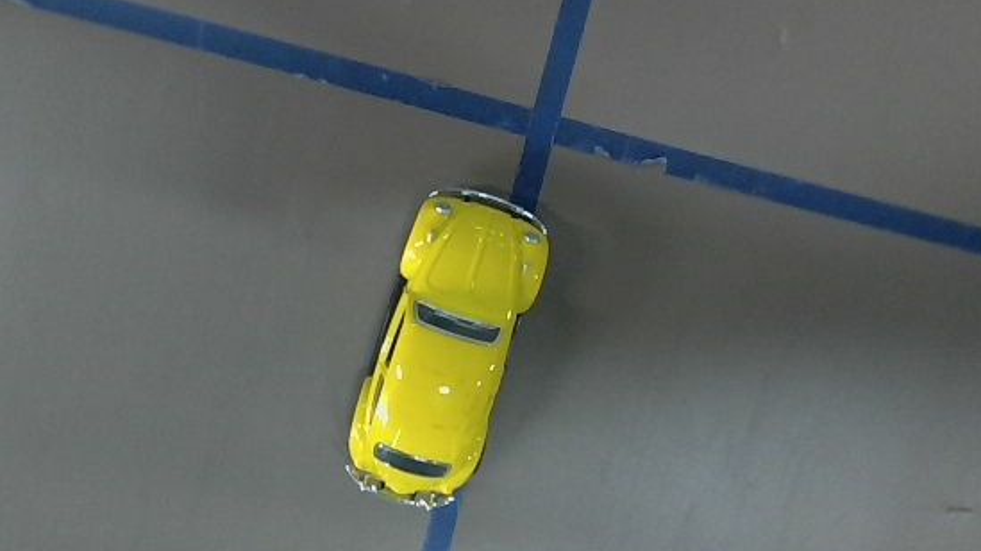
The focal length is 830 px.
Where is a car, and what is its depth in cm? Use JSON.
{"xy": [474, 260], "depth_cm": 25.0}
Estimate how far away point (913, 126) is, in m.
0.27
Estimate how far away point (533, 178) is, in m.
0.26
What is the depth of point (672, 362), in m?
0.28
